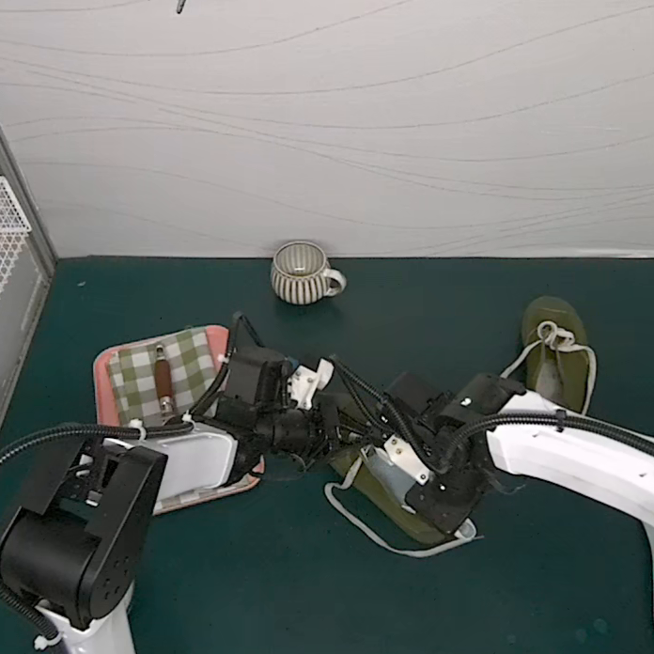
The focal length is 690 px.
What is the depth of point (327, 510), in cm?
93.6
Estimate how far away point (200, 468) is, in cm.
65.8
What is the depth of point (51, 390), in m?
1.055
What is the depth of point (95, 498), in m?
0.554
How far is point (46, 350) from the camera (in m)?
1.115
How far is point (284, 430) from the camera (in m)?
0.826
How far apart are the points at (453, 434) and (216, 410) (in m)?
0.297
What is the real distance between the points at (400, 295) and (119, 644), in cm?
70.6
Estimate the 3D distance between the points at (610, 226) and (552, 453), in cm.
75.3
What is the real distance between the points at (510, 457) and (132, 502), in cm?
31.8
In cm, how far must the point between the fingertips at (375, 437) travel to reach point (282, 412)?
14.1
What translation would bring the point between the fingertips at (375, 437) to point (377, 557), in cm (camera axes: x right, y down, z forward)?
0.2, 15.7, -0.7
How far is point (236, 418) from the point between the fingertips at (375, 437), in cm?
20.9
